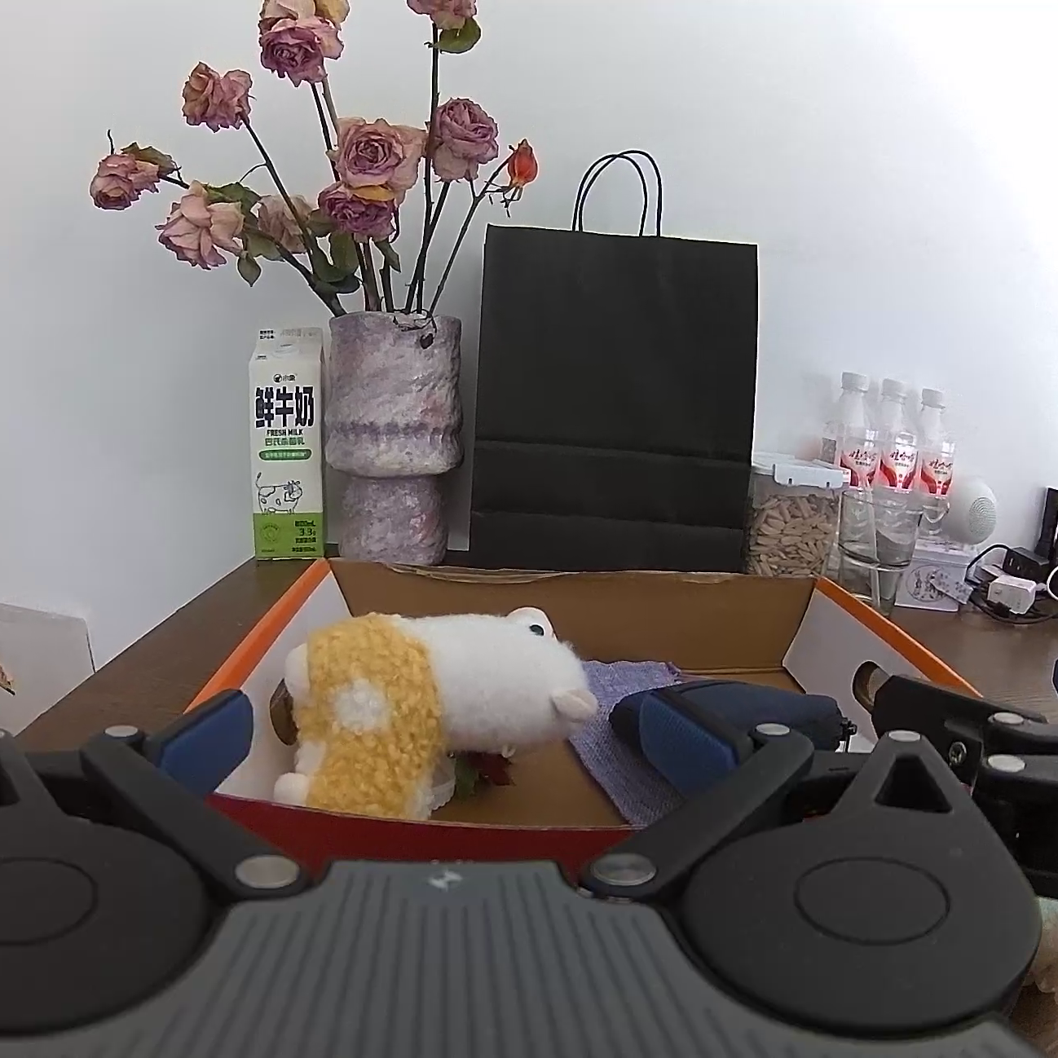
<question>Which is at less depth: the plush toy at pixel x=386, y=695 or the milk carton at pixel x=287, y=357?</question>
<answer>The plush toy, by the look of it.</answer>
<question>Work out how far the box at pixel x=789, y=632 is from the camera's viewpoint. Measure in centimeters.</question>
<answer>The depth is 36.4 cm.</answer>
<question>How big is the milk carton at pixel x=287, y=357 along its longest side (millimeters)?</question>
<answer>Roughly 232 mm at its longest.</answer>
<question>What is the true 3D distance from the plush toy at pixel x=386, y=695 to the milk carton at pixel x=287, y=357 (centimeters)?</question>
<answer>44.3 cm</answer>
